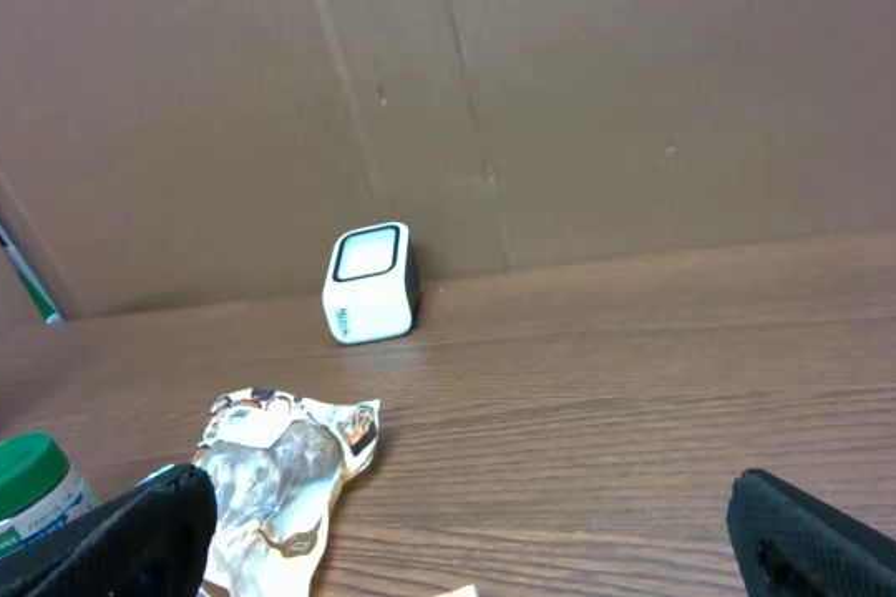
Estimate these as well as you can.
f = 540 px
(1) Compute the x-y correction (end-effector frame, no approach) needed to point the gripper at the green-lidded jar at (20, 495).
Solution: Shift it 28.1 cm to the left and 17.7 cm down.
(2) How far is the green-lidded jar at (20, 495) beyond where the jaws currently end, along the gripper axis?
Solution: 17.4 cm in the pointing direction.
